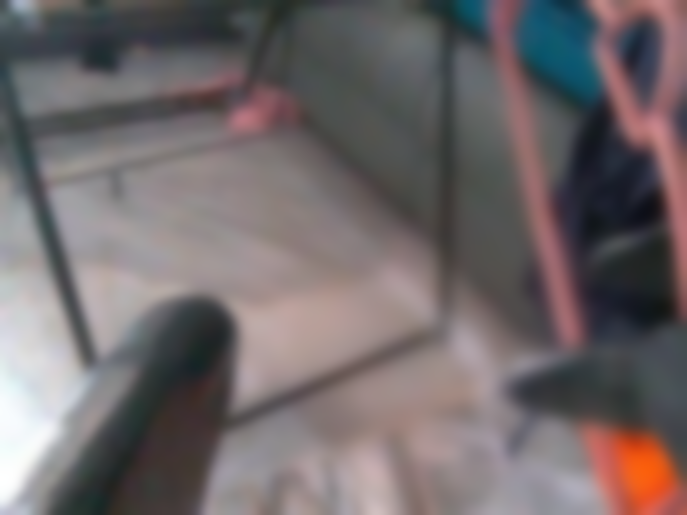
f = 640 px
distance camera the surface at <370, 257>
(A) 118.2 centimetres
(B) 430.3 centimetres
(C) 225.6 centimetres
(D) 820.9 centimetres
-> A
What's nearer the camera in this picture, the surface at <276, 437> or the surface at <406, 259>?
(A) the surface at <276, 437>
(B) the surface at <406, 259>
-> A
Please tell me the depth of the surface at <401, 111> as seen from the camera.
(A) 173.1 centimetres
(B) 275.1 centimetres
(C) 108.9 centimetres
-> C
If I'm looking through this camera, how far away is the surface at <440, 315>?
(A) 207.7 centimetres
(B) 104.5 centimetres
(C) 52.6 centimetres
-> B
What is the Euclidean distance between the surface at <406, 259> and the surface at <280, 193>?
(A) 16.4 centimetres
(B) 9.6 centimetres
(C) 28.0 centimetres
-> C
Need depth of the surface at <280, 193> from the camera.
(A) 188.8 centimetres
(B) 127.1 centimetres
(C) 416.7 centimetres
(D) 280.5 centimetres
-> B
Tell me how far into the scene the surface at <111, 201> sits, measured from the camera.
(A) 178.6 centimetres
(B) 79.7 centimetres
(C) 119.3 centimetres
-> C
